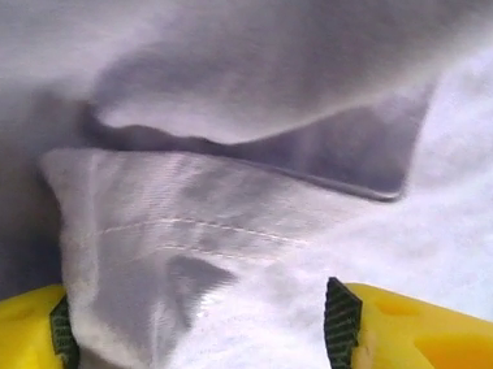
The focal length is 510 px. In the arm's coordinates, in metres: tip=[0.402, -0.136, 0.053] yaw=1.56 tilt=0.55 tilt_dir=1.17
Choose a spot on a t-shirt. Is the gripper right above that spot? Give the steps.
T-shirt: pixel (171, 237)
Where the gripper would land: (150, 224)
Offset right in the image ≈ 0.004 m
Offset up in the image ≈ -0.007 m
Image right, in the arm's axes = (cos(yaw), sin(yaw)) = (cos(1.56), sin(1.56)) = (0.011, 1.000)
Image up, in the arm's axes = (-sin(yaw), cos(yaw)) = (-1.000, 0.011)
Move = offset right × image right + offset up × image up = 0.004 × (0.011, 1.000) + (-0.007) × (-1.000, 0.011) = (0.007, 0.004) m
Goal = tip + move = (0.402, -0.136) + (0.007, 0.004) = (0.409, -0.132) m
Length of the move = √(0.007² + 0.004²) = 0.008 m
Lined up (within 0.02 m)? 0.008 < 0.02, so yes
